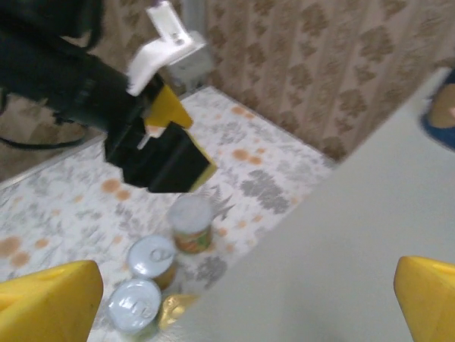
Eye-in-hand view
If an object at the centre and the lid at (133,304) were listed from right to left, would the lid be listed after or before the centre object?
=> After.
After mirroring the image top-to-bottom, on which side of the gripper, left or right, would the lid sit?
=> Left.
